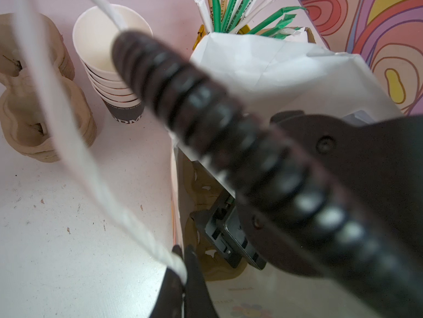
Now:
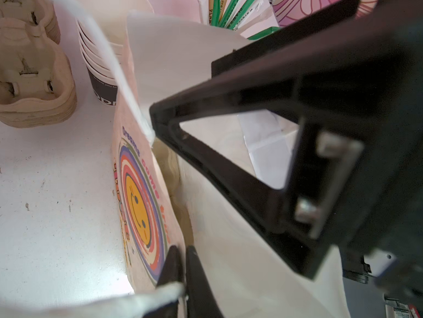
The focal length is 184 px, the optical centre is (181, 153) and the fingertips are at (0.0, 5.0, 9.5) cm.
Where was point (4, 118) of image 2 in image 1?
[37, 157]
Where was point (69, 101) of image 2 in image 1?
[88, 130]
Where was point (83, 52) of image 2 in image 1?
[92, 84]
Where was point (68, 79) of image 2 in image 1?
[84, 111]
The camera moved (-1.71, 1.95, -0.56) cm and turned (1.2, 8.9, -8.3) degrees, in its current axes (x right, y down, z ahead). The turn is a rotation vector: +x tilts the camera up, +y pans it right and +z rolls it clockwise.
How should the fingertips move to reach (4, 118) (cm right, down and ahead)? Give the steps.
In image 1: (37, 157)
Lens distortion: small
With the camera's turn undone = (37, 157) rotated by (-1.2, -8.9, 8.3) degrees = (-15, 135)
Parallax in x = -15 - 4 = -19 px
Pixels from centre = -15 - 181 = -196 px
Depth = (focal length * move right - pixels from centre * move ahead) / parallax = (184 * (-1.71) - (-196) * (-0.56)) / (-19) = (-314.64 - 109.76) / (-19) = -424.4 / (-19) = 22.3 cm
Right of the camera ~ -21.5 cm
Down from the camera ~ -4.0 cm
From the fingertips = (right, down, depth) - fingertips = (-21.5, -4.0, 22.3) - (0.0, 5.0, 9.5) = (-21.5, -9.0, 12.8) cm
If I closed now, would that point be between the fingertips? no
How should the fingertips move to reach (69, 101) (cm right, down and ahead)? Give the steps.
In image 1: (88, 130)
Lens distortion: small
With the camera's turn undone = (88, 130) rotated by (-1.2, -8.9, 8.3) degrees = (54, 115)
Parallax in x = 54 - 69 = -15 px
Pixels from centre = 54 - 181 = -127 px
Depth = (focal length * move right - pixels from centre * move ahead) / parallax = (184 * (-1.71) - (-127) * (-0.56)) / (-15) = (-314.64 - 71.12) / (-15) = -385.76 / (-15) = 25.7 cm
Right of the camera ~ -15.6 cm
Down from the camera ~ -6.8 cm
From the fingertips = (right, down, depth) - fingertips = (-15.6, -6.8, 25.7) - (0.0, 5.0, 9.5) = (-15.6, -11.8, 16.2) cm
If I closed now, would that point be between the fingertips? no
